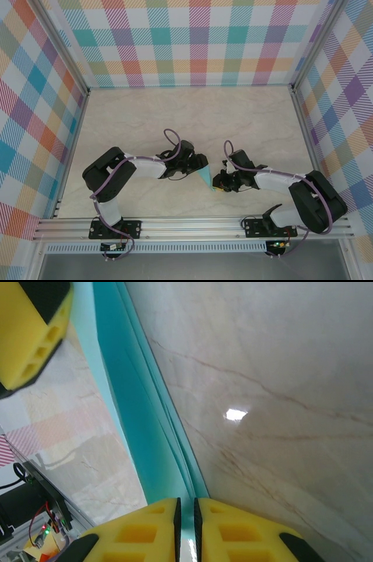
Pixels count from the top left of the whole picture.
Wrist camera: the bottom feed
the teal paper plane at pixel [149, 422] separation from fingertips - 3.9 cm.
